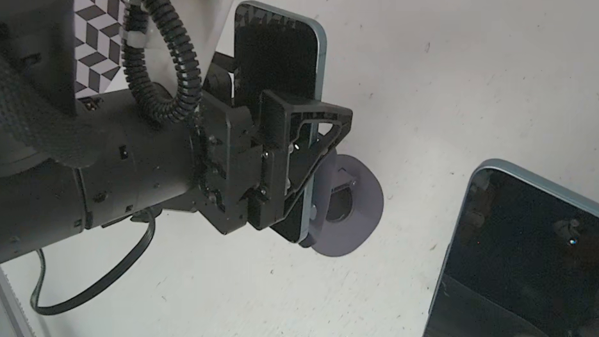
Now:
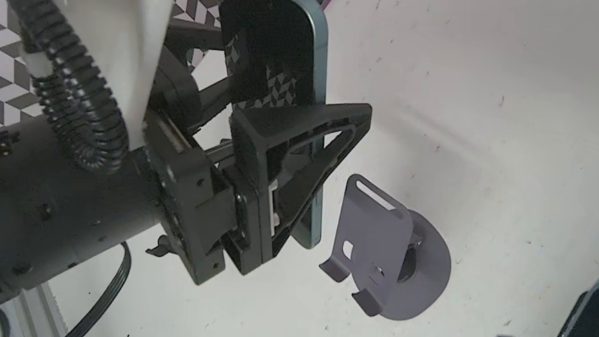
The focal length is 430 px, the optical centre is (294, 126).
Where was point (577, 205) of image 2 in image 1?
[493, 136]
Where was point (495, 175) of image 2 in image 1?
[422, 116]
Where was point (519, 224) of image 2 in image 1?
[443, 158]
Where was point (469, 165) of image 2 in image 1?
[399, 109]
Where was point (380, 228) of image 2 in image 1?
hidden
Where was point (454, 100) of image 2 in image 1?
[385, 50]
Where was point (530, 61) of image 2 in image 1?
[453, 9]
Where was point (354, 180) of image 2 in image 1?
hidden
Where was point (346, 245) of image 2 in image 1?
hidden
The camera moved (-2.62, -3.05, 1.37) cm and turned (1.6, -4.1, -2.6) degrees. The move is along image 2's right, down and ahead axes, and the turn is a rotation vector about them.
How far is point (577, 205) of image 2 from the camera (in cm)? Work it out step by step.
In image 1: (493, 136)
Lens distortion: small, but non-square pixels can throw off triangulation
Estimated depth ≈ 32.2 cm
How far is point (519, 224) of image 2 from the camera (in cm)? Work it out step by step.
In image 1: (443, 158)
Lens distortion: small, but non-square pixels can throw off triangulation
Estimated depth ≈ 33.5 cm
